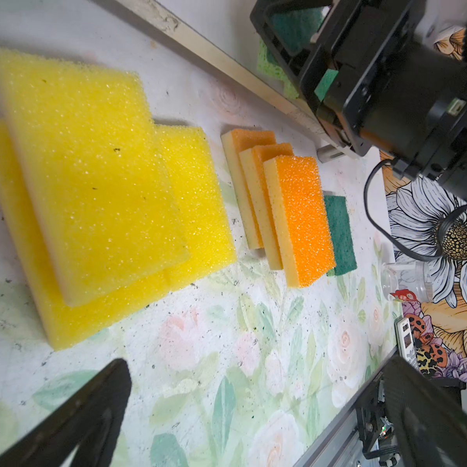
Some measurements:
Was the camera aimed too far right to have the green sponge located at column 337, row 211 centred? No.
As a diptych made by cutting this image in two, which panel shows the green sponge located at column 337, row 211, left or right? Right.
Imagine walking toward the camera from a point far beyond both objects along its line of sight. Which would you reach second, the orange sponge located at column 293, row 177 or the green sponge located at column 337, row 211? The orange sponge.
